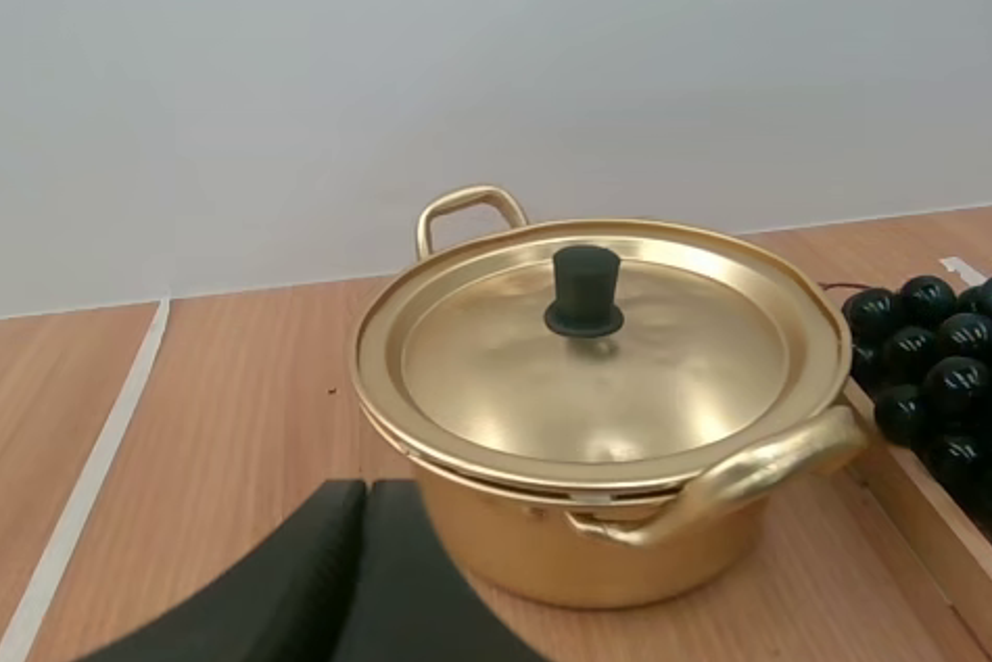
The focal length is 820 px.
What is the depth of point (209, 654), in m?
0.068
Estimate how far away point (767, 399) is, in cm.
25.0
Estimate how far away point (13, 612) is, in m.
0.295
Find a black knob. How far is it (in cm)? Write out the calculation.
Position in the image: (587, 289)
Opposite edges: (584, 245), (584, 339)
Span in the image = 339 − 245 = 94 px
Physical span ≈ 3.2 cm
Depth = focal length × physical span / span in the image = 820 × 3.2 / 94 = 27.9 cm
